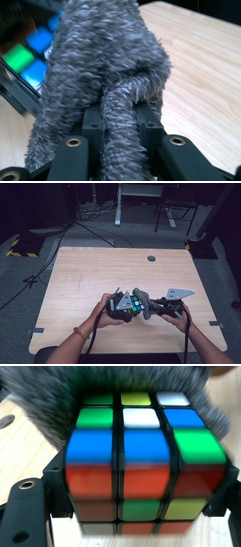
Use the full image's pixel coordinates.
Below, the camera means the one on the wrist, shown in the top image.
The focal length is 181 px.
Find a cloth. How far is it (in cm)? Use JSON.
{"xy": [103, 62], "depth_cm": 8.7}
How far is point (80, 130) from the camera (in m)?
0.09
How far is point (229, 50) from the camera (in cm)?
35.8
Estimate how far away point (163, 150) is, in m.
0.07
